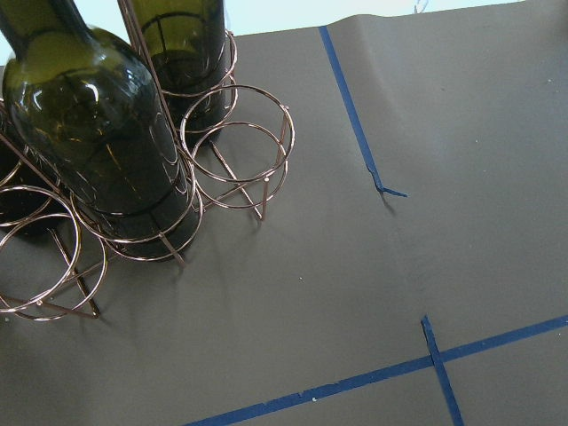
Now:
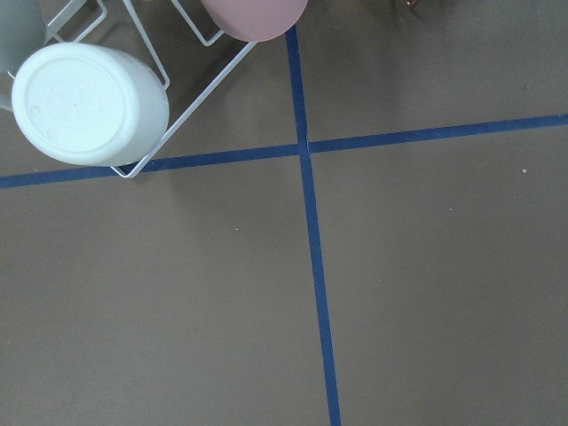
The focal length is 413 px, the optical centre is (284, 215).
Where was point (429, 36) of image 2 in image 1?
[119, 342]
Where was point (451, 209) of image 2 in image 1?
out of view
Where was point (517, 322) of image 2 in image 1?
out of view
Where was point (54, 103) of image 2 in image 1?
out of view
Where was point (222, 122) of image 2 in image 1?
out of view
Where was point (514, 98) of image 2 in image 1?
[213, 392]
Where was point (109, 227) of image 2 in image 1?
out of view
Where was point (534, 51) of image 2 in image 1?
[230, 339]
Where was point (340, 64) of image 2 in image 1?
[23, 385]
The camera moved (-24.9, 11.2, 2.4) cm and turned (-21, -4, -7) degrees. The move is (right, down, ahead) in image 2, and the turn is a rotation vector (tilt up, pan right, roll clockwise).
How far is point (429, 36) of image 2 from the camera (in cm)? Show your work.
Same point in image 1: (119, 342)
Lens distortion: small
Without the rotation = (119, 342) rotated by (21, 4, 7) degrees = (152, 168)
Parallax in x = 152 − 429 = -277 px
Pixels from centre = 152 − 284 = -132 px
Depth = (focal length × move right − pixels from centre × move ahead) / parallax = (413 × (-24.9) − (-132) × 2.4) / (-277) = (-10283.7 − (-316.8)) / (-277) = -9966.9 / (-277) = 36.0 cm
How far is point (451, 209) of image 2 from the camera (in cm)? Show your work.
Same point in image 1: out of view, so can't triangulate
Depth by eye ≈ 36.8 cm
